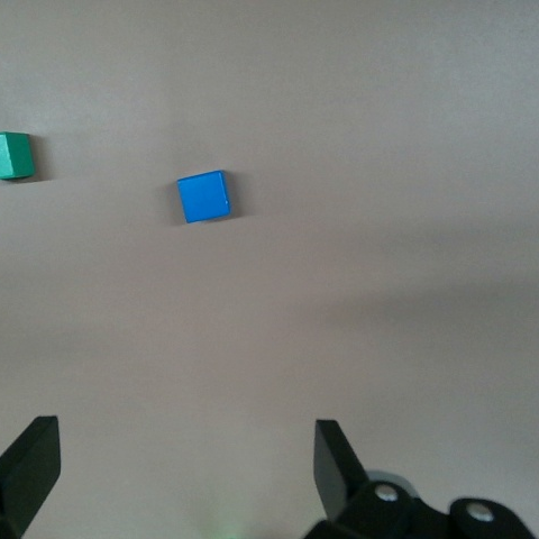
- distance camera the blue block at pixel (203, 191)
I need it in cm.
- 48.1 cm.
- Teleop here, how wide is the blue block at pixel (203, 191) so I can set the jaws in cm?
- 5.1 cm.
